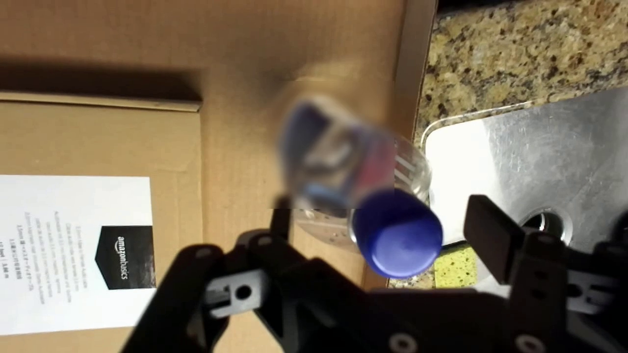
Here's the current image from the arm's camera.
Estimate the real-world distance between the flat carton at pixel (176,147) and the cardboard tray at pixel (255,43). Round it. Tell me briefly.
roughly 4 inches
Has the cardboard tray at pixel (255,43) got more than 15 inches of space between it and the camera?
no
How far into the scene is the metal sink at pixel (579,132), counting from the camera? Round it. Answer in a sentence.
The camera is 22 inches from the metal sink at pixel (579,132).
Need depth of the flat carton at pixel (176,147) from the camera. Round it. Answer in a sentence.
It's 11 inches away.
